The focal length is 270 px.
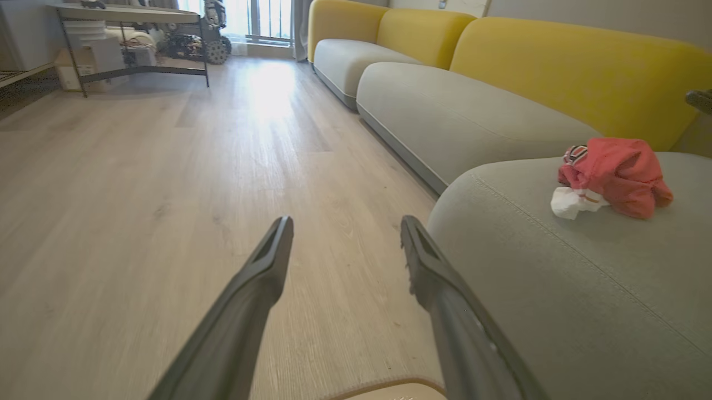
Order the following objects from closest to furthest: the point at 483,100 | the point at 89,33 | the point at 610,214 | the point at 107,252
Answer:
the point at 610,214 → the point at 107,252 → the point at 483,100 → the point at 89,33

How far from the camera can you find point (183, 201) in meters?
0.89

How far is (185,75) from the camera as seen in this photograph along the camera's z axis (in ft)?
7.31

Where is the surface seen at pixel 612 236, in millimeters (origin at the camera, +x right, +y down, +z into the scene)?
(365, 64, 370)

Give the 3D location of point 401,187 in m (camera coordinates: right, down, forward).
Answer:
(0.197, -0.017, 1.125)

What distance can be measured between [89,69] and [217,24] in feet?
4.95

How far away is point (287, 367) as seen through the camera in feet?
1.68

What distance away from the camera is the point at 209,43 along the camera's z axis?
2.67 meters

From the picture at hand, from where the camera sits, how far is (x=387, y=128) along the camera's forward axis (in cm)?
135.3

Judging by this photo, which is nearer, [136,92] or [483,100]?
[483,100]

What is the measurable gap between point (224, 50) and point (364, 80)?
2027mm

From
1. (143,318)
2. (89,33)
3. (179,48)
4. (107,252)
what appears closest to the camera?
(143,318)

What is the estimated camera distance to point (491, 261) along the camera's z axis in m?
0.47

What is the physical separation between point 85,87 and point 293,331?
6.755 feet

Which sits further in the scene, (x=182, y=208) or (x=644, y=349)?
(x=182, y=208)

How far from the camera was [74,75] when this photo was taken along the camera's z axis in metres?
1.54

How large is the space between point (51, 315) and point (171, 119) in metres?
1.18

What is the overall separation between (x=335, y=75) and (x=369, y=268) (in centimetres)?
171.0

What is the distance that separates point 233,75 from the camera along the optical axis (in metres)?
2.44

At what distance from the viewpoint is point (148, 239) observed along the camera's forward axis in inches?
29.02

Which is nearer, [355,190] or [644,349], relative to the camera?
[644,349]

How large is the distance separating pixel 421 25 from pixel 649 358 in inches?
89.95

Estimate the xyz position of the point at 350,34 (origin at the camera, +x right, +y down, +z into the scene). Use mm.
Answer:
(-27, -1585, 2729)
